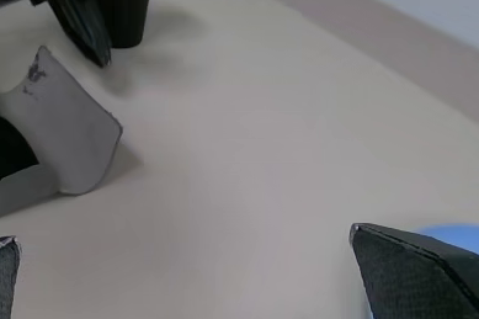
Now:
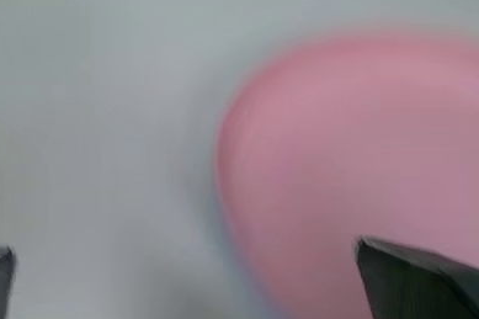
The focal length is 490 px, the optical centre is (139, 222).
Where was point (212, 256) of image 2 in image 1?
out of view
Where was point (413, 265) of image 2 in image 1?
on the gripper
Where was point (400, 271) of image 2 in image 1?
on the gripper
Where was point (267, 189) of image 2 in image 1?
out of view
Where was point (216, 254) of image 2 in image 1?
out of view
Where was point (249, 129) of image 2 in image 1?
hidden
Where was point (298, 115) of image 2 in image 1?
hidden
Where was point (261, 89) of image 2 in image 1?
hidden
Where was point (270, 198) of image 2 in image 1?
out of view
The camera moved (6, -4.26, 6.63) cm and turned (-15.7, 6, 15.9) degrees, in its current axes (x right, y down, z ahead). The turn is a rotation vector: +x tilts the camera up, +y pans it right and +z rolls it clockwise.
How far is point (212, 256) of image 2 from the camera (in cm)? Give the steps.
In image 1: out of view, so can't triangulate
Depth ≈ 20.8 cm
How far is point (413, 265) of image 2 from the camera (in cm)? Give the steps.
In image 1: it moves with the camera, so can't triangulate
Depth ≈ 8.1 cm
